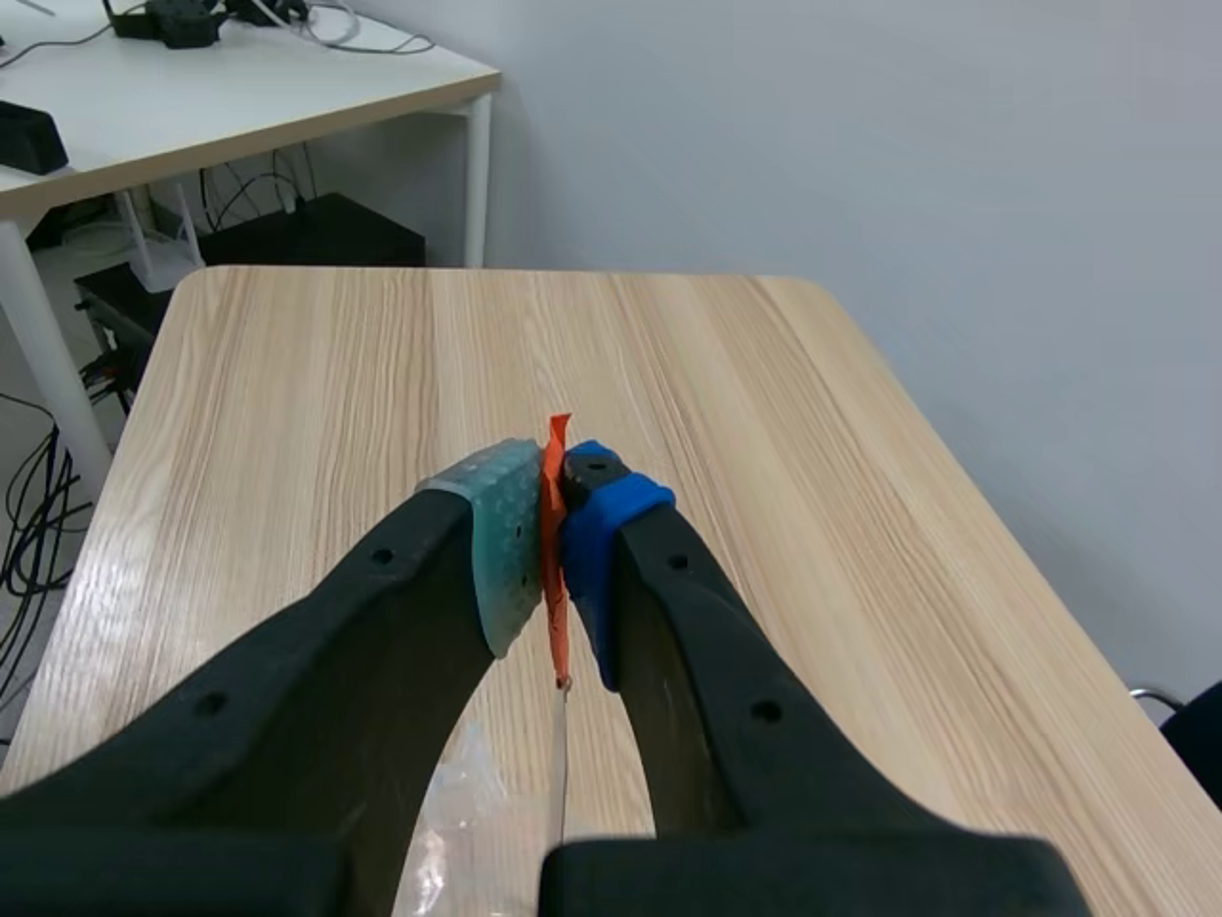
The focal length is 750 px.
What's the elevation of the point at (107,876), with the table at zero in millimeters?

309

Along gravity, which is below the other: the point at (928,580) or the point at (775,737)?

point at (928,580)

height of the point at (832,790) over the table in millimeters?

308

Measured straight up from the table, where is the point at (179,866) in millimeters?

310

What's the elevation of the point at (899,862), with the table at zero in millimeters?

315

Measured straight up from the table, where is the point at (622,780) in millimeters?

0

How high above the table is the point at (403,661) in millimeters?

286

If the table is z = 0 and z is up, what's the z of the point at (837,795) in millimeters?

308

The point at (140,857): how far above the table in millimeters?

309

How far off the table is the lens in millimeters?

362

